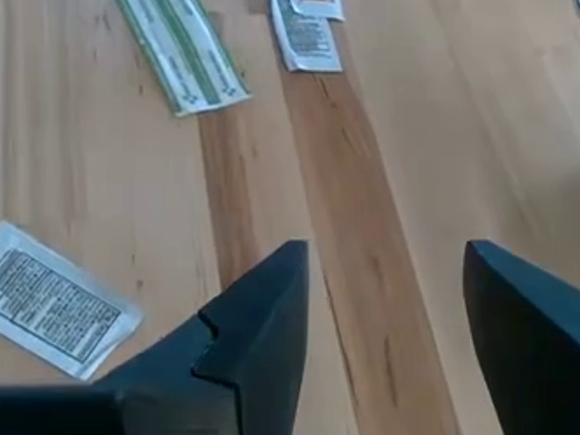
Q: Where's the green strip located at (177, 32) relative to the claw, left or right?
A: left
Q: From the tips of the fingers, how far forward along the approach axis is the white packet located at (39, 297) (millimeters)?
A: 76
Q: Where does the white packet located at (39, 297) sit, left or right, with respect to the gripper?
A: left
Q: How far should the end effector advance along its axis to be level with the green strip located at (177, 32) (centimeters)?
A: 19.0
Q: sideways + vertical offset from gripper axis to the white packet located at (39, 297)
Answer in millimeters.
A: left 121, then down 61
